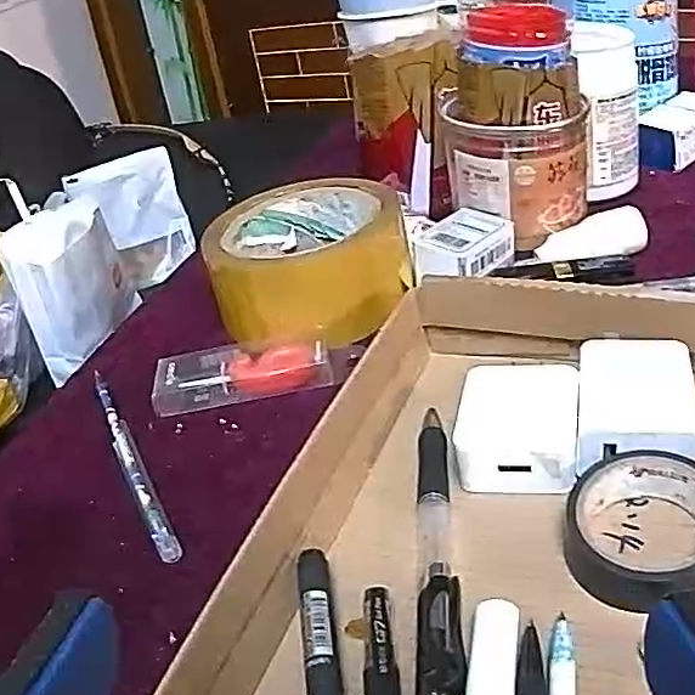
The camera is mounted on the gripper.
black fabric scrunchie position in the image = can't see any black fabric scrunchie
black tape roll pixel = <649, 531>
yellow tape roll in frame = YES
the shallow cardboard tray at pixel <628, 314> camera range = 31.0cm
pixel of the pen = <136, 469>
